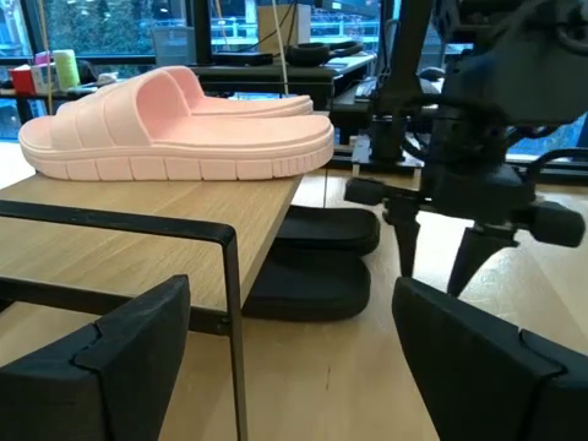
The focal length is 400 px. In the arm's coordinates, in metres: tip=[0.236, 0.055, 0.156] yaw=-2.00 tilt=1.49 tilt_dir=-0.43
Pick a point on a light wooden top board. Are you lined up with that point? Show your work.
Light wooden top board: pixel (114, 262)
Going straight down, the gripper lands: below the image
Error right in the image ≈ -0.076 m
Error up in the image ≈ 0.066 m
Image right, in the arm's axes = (cos(yaw), sin(yaw)) = (cos(-2.00), sin(-2.00)) = (-0.416, -0.909)
Image up, in the arm's axes = (-sin(yaw), cos(yaw)) = (0.909, -0.416)
Move = error right × image right + error up × image up = -0.076 × (-0.416, -0.909) + 0.066 × (0.909, -0.416) = (0.092, 0.042) m
New position = tip + move = (0.236, 0.055) + (0.092, 0.042) = (0.328, 0.097) m
Length of the move = √(0.092² + 0.042²) = 0.101 m
Lined up (within 0.02 m)? 0.101 ≥ 0.02, so no
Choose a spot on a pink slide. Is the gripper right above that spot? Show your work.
Pink slide: pixel (130, 135)
Going straight down, the gripper lands: below the image
Error right in the image ≈ -0.100 m
Error up in the image ≈ 0.185 m
Image right, in the arm's axes = (cos(yaw), sin(yaw)) = (cos(-2.00), sin(-2.00)) = (-0.416, -0.909)
Image up, in the arm's axes = (-sin(yaw), cos(yaw)) = (0.909, -0.416)
Move = error right × image right + error up × image up = -0.100 × (-0.416, -0.909) + 0.185 × (0.909, -0.416) = (0.210, 0.014) m
New position = tip + move = (0.236, 0.055) + (0.210, 0.014) = (0.446, 0.069) m
Length of the move = √(0.210² + 0.014²) = 0.210 m
Lined up (within 0.02 m)? 0.210 ≥ 0.02, so no
